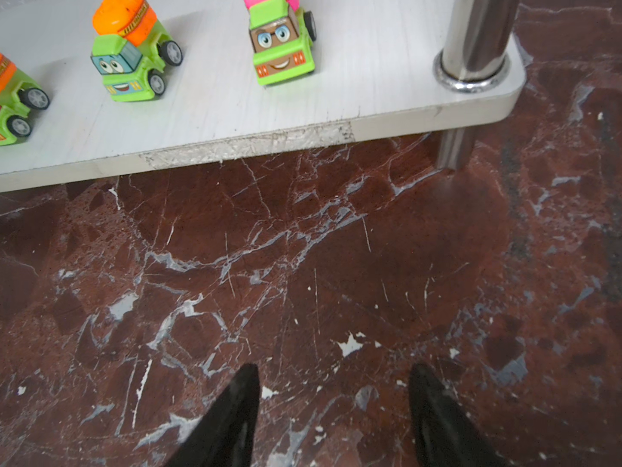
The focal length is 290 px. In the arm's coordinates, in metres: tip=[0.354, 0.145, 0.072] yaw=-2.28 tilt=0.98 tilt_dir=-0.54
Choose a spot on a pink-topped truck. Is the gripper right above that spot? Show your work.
Pink-topped truck: pixel (279, 32)
Where the gripper would land: (357, 376)
Gap right in the picture ≈ -0.014 m
Gap up in the picture ≈ 0.128 m
Picture right, in the arm's axes = (cos(yaw), sin(yaw)) = (cos(-2.28), sin(-2.28)) = (-0.651, -0.759)
Picture up, in the arm's axes = (-sin(yaw), cos(yaw)) = (0.759, -0.651)
Move = gap right · picture right + gap up · picture up = -0.014 · (-0.651, -0.759) + 0.128 · (0.759, -0.651) = (0.106, -0.073) m
Goal = tip + move = (0.354, 0.145) + (0.106, -0.073) = (0.460, 0.072) m
Length of the move = √(0.106² + (-0.073)²) = 0.129 m
Lined up (within 0.02 m)? 0.129 ≥ 0.02, so no
